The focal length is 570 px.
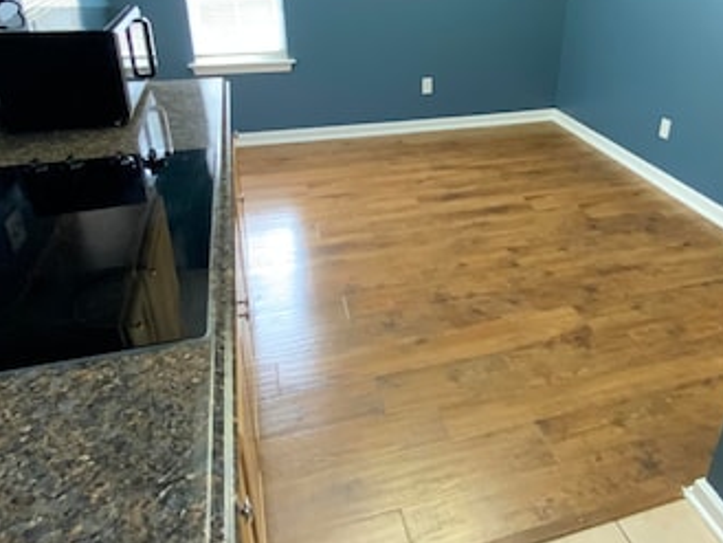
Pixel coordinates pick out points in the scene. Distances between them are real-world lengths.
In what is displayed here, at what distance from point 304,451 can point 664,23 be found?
2.91 metres

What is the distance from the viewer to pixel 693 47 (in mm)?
2749

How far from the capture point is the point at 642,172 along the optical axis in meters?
3.33

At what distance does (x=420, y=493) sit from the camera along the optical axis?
1695 millimetres

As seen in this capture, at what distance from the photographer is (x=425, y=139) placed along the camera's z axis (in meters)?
3.89

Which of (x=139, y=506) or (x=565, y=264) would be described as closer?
(x=139, y=506)

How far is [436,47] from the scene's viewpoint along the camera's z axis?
12.1 ft

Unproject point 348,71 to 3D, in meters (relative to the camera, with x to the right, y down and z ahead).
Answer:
(-0.07, -1.36, 3.66)

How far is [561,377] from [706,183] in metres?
1.68

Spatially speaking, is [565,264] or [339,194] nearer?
[565,264]

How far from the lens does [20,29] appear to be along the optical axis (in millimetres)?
1664

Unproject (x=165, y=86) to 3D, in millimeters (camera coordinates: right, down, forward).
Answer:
(-691, -677, 2041)

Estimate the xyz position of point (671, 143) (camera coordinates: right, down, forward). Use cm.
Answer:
(182, -75, 307)

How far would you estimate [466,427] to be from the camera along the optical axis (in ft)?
6.13

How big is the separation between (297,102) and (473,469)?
8.94ft

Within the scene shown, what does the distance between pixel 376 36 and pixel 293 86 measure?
647 millimetres

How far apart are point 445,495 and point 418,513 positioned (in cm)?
9

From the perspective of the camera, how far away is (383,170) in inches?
137

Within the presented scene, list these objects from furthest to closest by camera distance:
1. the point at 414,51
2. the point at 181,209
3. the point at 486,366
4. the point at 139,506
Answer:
the point at 414,51, the point at 486,366, the point at 181,209, the point at 139,506

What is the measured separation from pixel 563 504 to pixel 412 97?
2895 mm

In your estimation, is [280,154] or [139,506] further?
[280,154]

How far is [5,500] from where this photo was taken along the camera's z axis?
2.23ft

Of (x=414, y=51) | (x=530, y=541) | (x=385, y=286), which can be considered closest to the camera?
(x=530, y=541)
